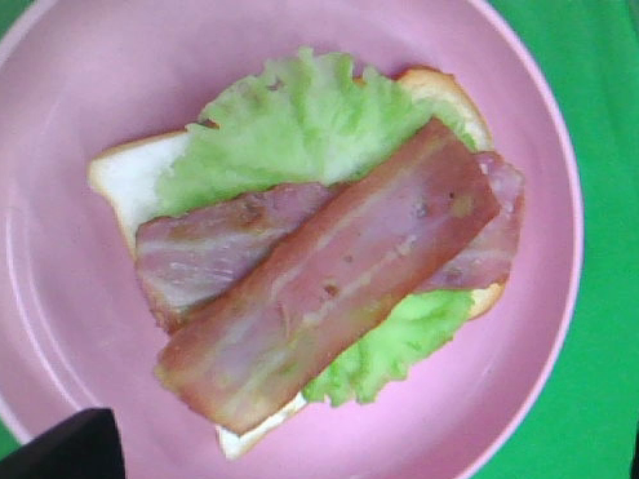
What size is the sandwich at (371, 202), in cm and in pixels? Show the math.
Actual size ≈ 13.1 cm
Endpoints: (156, 321), (490, 137)
Size in pixels = √((490 − 156)² + (321 − 137)²) = 381 px
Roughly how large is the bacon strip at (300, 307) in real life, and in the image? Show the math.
Actual size ≈ 12.5 cm
Endpoints: (186, 402), (477, 162)
Size in pixels = √((477 − 186)² + (402 − 162)²) = 377 px
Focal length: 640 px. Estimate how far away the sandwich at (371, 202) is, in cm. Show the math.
Distance from the camera = focal length × actual size / size in pixels = 640 × 13.1 / 381 = 22.0 cm
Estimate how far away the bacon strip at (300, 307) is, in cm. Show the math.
Distance from the camera = focal length × actual size / size in pixels = 640 × 12.5 / 377 = 21.2 cm
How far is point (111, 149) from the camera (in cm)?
19.6
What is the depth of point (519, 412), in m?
0.24
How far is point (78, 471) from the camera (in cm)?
10.3
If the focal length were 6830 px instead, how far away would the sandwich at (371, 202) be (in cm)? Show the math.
Distance from the camera = focal length × actual size / size in pixels = 6830 × 13.1 / 381 = 234.8 cm
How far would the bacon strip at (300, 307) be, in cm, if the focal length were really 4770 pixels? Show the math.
Distance from the camera = focal length × actual size / size in pixels = 4770 × 12.5 / 377 = 158.2 cm
